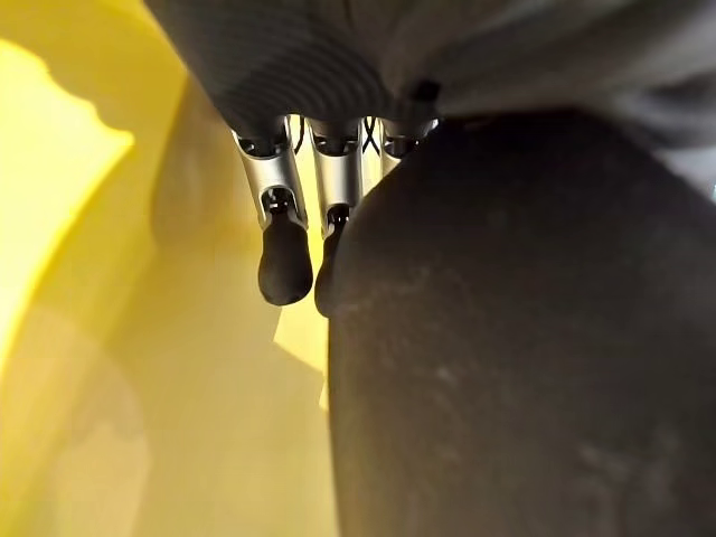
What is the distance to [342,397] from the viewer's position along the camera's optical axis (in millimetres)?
61

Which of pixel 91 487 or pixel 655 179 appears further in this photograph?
pixel 91 487

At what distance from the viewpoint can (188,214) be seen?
0.140 m

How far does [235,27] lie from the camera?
61 millimetres

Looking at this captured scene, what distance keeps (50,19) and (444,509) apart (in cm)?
16.4

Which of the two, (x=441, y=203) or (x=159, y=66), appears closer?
(x=441, y=203)

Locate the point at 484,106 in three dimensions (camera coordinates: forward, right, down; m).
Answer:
(0.061, 0.021, -0.031)

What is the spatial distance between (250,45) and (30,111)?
0.088m

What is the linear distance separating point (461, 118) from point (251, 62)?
0.042m

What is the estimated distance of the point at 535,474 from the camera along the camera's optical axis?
0.040 m

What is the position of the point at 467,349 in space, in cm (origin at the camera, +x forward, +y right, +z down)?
(4.9, 1.4, 0.8)

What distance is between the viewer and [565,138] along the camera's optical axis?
0.055 meters

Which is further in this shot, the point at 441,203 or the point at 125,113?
the point at 125,113

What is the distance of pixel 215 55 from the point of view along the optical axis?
69 millimetres

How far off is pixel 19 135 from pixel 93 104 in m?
0.024

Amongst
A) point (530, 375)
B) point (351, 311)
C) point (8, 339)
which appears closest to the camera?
point (530, 375)

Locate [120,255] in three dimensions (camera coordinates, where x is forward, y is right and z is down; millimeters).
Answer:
(123, -86, -12)

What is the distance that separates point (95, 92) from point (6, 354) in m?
0.087

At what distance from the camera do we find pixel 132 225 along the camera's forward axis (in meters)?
0.126

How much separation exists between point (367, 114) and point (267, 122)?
33 mm

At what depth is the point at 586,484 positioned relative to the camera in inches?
1.46

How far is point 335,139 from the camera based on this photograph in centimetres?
11.1

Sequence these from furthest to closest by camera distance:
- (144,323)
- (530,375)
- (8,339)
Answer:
(144,323), (8,339), (530,375)
